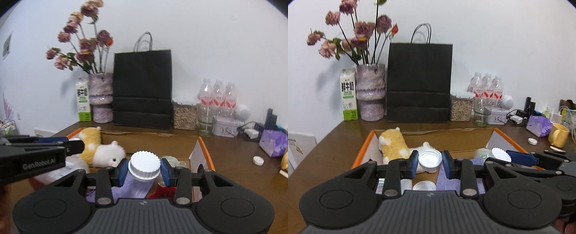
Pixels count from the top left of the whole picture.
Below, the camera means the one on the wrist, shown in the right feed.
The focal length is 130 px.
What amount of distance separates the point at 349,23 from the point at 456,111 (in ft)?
2.331

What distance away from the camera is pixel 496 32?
54.7 centimetres

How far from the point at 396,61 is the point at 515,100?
0.699 metres

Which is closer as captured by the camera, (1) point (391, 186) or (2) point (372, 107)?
(1) point (391, 186)

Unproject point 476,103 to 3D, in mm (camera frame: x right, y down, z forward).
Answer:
(206, -77, 574)

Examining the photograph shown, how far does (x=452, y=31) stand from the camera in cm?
53.7

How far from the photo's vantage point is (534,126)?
480 millimetres

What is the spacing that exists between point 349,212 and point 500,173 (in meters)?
0.096

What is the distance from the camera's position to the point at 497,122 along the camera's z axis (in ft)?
1.896

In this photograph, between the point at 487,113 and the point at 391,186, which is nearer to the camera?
the point at 391,186

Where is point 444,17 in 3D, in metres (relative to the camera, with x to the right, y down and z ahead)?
(0.068, -0.501, 0.505)

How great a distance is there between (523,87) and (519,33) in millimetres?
347

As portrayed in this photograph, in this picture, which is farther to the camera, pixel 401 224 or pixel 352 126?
pixel 352 126

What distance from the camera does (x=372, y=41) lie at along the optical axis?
0.456 metres

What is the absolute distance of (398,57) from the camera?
1.546 ft

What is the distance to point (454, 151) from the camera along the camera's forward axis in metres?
0.359

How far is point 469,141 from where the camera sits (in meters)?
0.356
